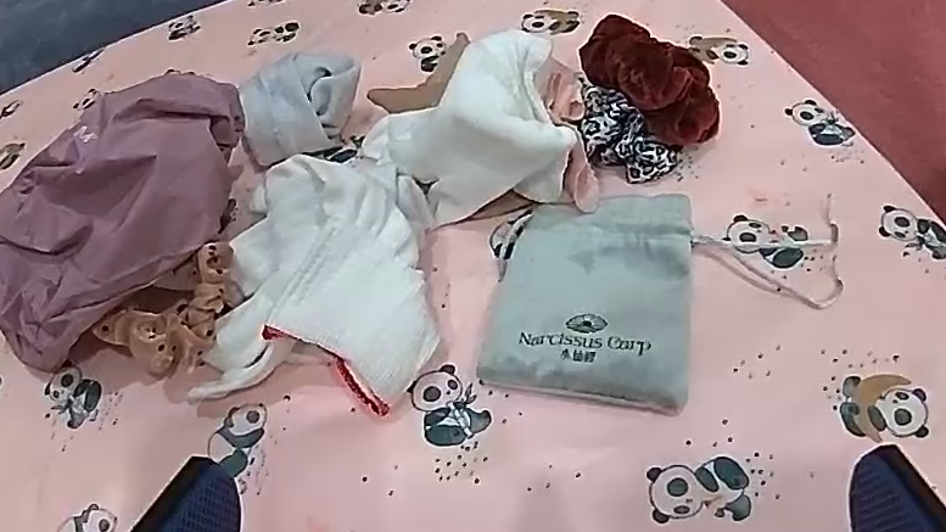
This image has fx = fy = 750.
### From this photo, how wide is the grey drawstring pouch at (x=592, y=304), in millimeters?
The grey drawstring pouch at (x=592, y=304): about 75 millimeters.

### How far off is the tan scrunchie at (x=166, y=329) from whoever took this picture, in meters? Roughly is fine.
Close to 0.26 meters.

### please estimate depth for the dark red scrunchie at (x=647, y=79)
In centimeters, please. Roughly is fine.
Roughly 32 centimeters.

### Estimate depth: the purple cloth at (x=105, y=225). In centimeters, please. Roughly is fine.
Somewhere near 25 centimeters.

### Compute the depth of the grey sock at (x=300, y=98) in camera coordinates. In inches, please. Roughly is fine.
Looks like 14 inches.

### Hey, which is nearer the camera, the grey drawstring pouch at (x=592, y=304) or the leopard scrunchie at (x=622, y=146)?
I'd say the grey drawstring pouch.

